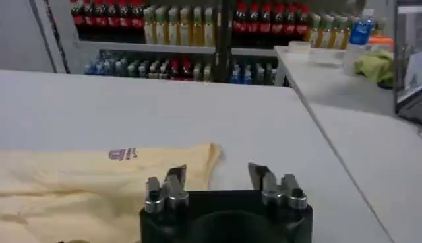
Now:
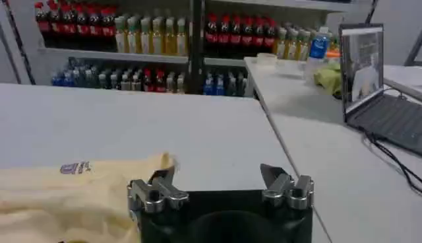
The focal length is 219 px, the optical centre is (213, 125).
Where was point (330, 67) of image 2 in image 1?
[373, 54]
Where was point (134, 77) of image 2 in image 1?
[162, 68]
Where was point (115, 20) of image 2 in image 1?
[144, 11]
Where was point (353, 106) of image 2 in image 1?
[406, 96]
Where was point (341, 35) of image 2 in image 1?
[396, 14]
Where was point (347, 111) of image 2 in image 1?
[398, 101]
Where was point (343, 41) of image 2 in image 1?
[399, 21]
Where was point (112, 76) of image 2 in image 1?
[140, 68]
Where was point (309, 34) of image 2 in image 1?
[346, 19]
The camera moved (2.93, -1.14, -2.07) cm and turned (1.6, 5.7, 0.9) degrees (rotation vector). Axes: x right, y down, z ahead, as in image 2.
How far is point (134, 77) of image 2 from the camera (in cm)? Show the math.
Match in image 1: (162, 68)
Lens distortion: small
Corrected for the turn = (162, 68) rotated by (-1.6, -5.7, -0.9) degrees = (138, 74)
Shift in x = 138 - 134 = 4 px, too small to triangulate
Depth by eye ≈ 139.9 cm
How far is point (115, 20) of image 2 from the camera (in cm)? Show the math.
Match in image 1: (144, 11)
Lens distortion: small
Corrected for the turn = (144, 11) rotated by (-1.6, -5.7, -0.9) degrees = (119, 16)
Shift in x = 119 - 115 = 4 px, too small to triangulate
Depth by eye ≈ 125.0 cm
